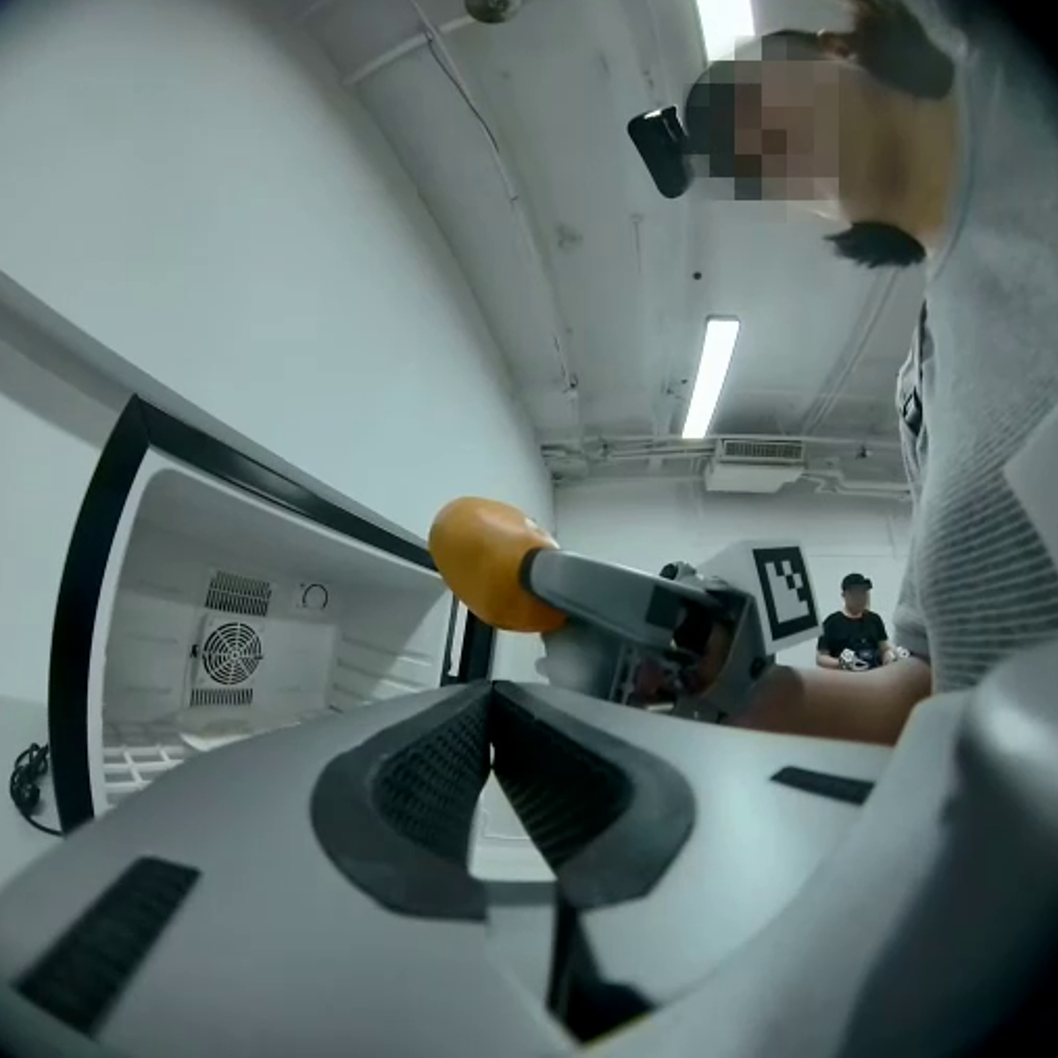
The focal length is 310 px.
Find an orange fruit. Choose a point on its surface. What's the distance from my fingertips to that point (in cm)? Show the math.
Where the fingertips would meet: at (506, 667), depth ≈ 11.0 cm
Orange fruit: at (487, 566), depth ≈ 15.2 cm
Forward = object depth − fingertip depth = 15.2 − 11.0 = 4.2 cm
Right of the fingertips ≈ -0.7 cm
Down from the fingertips ≈ -3.2 cm
Total distance = √(forward² + right² + down²) = √(4.2² + (-0.7)² + (-3.2)²) = 5.3 cm
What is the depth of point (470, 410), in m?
1.928
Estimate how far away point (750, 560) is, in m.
0.141
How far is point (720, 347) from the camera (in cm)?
157.0
